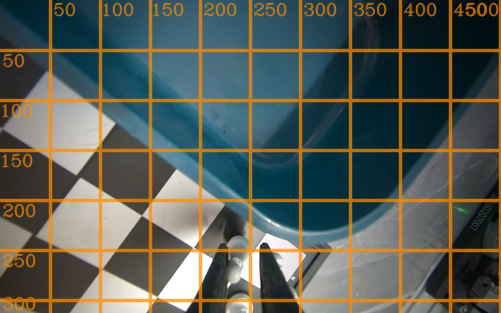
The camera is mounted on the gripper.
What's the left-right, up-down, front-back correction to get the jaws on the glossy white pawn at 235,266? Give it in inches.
left: 0.1 in, down: 0.1 in, back: 0.2 in
